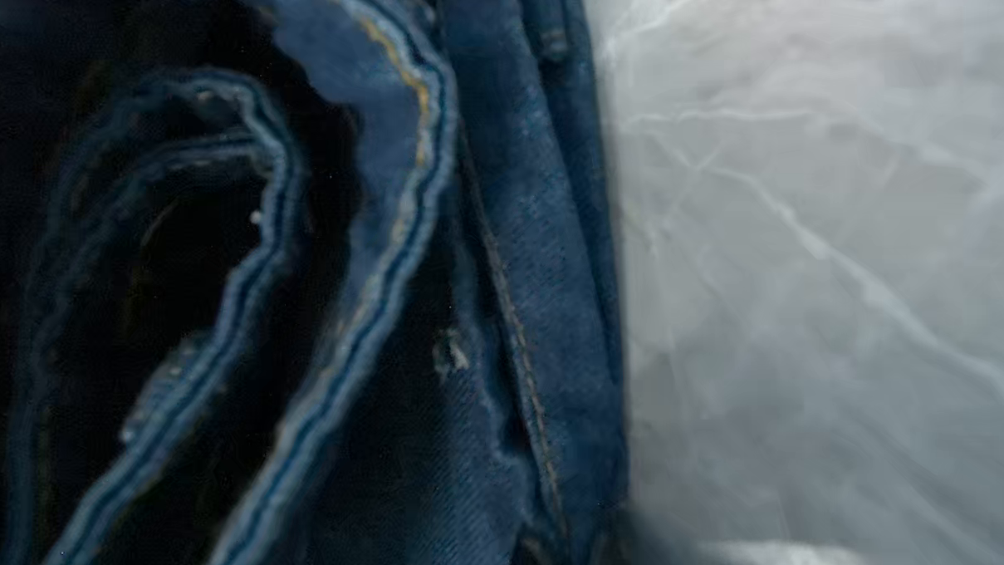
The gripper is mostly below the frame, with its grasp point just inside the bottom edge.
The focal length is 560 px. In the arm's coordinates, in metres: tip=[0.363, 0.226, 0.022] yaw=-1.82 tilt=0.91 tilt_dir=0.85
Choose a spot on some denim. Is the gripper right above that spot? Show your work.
Denim: pixel (112, 497)
Spot straight below the gripper: (602, 520)
Gap right in the picture ≈ -0.021 m
Gap up in the picture ≈ 0.021 m
Picture right, in the arm's axes = (cos(yaw), sin(yaw)) = (cos(-1.82), sin(-1.82)) = (-0.247, -0.969)
Picture up, in the arm's axes = (-sin(yaw), cos(yaw)) = (0.969, -0.247)
Move = gap right × picture right + gap up × picture up = -0.021 × (-0.247, -0.969) + 0.021 × (0.969, -0.247) = (0.026, 0.015) m
Goal = tip + move = (0.363, 0.226) + (0.026, 0.015) = (0.389, 0.241) m
Length of the move = √(0.026² + 0.015²) = 0.030 m
Lined up (within 0.02 m)? 0.030 ≥ 0.02, so no
